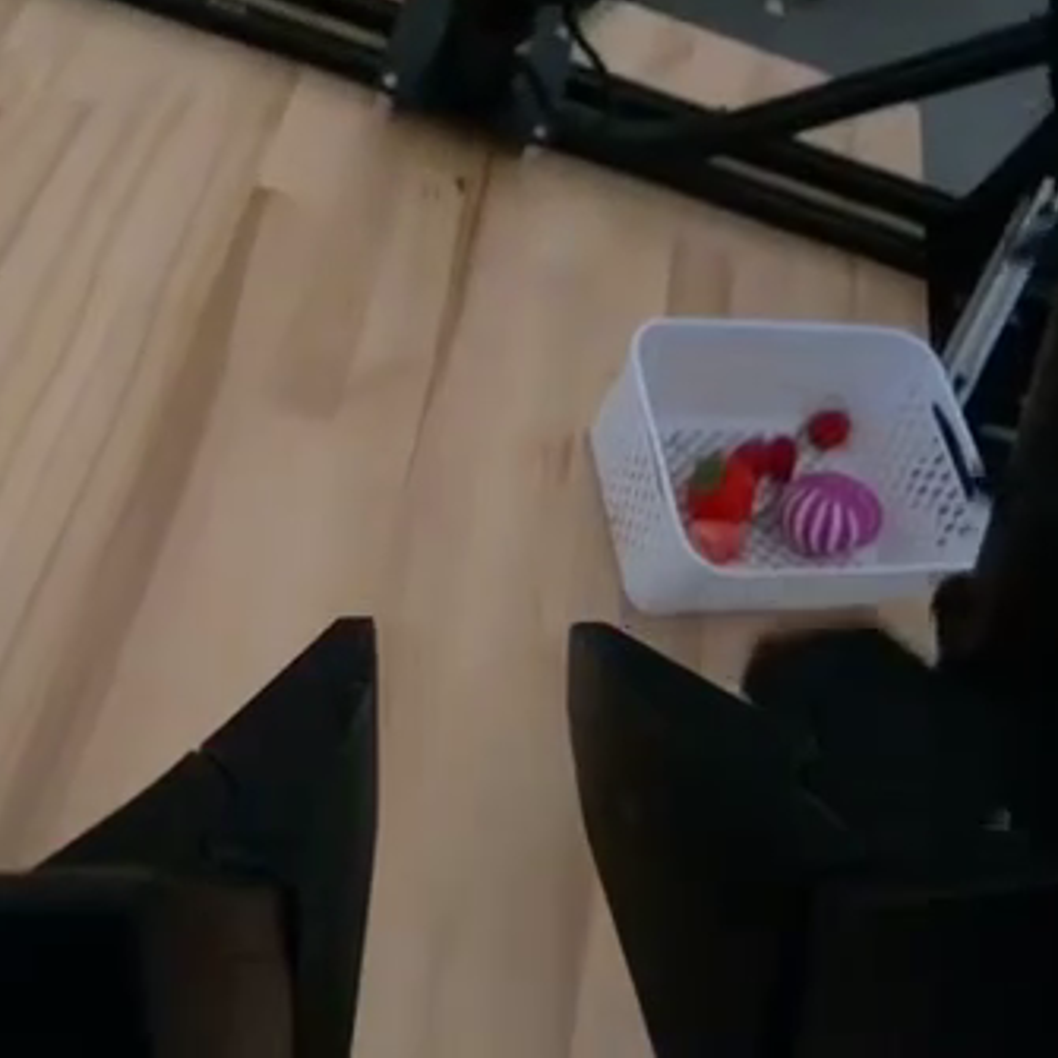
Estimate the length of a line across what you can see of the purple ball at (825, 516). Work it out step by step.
True span ~ 5.8 cm
Endpoints: (778, 516), (882, 516)
Span in the image = 882 - 778 = 104 px
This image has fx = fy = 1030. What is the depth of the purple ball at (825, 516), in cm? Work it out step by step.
Depth = focal length * true span / span in the image = 1030 * 5.8 / 104 = 57.4 cm
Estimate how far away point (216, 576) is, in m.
0.53
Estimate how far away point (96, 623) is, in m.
0.51
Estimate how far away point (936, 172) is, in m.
0.79
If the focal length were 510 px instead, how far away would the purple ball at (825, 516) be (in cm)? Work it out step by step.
Depth = focal length * true span / span in the image = 510 * 5.8 / 104 = 28.4 cm
